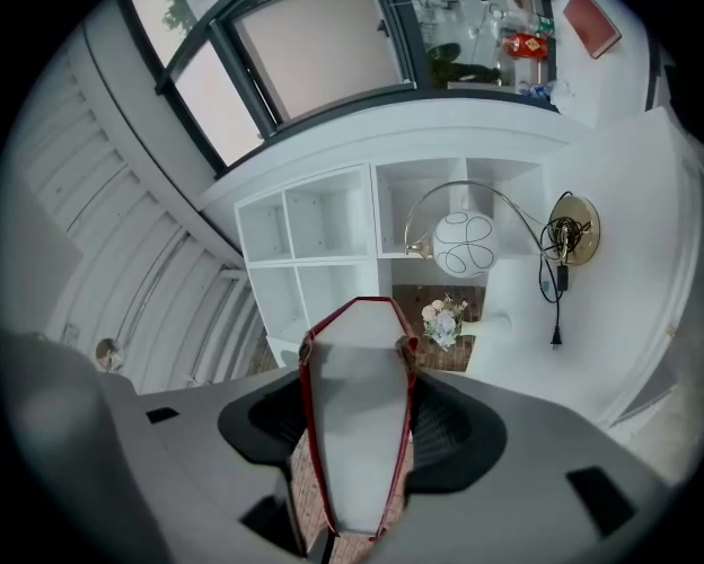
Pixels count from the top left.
What's the depth to the spot at 282,276? (in mm) Around 1020 mm.
What depth would a depth sensor at the camera report for the spot at 313,294? (in mm) Around 791 mm.
Which one is farther, camera-wise: the spot at 214,285 or the spot at 342,196? The spot at 214,285.
